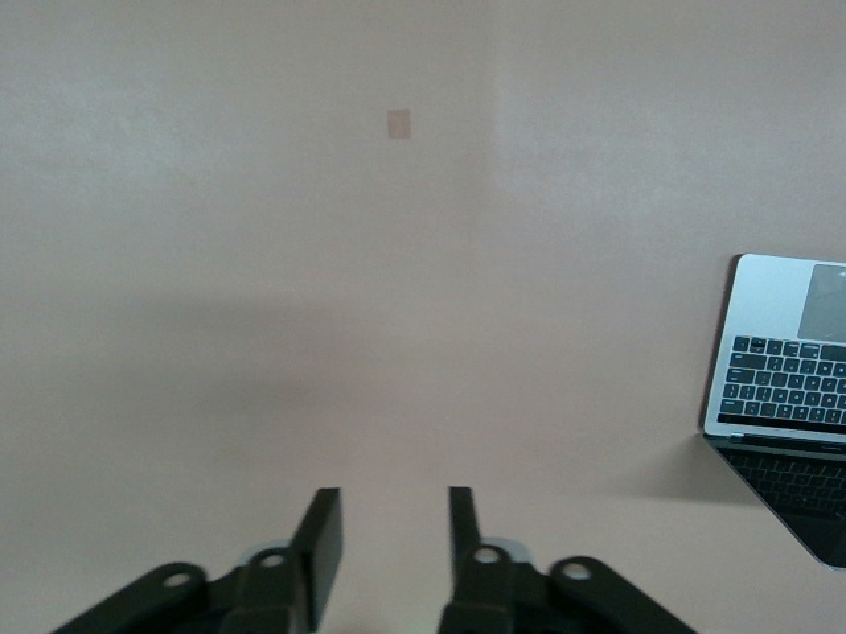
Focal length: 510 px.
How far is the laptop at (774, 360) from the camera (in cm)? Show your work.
Real size ≈ 26.8 cm
Opposite edges: (774, 256), (774, 511)
Size in pixels = 511 − 256 = 255 px
Distance from the camera = focal length × real size ÷ size in pixels = 510 × 26.8 ÷ 255 = 53.6 cm
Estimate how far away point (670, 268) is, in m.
0.563
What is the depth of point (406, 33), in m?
0.524
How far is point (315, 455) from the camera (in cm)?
61.2
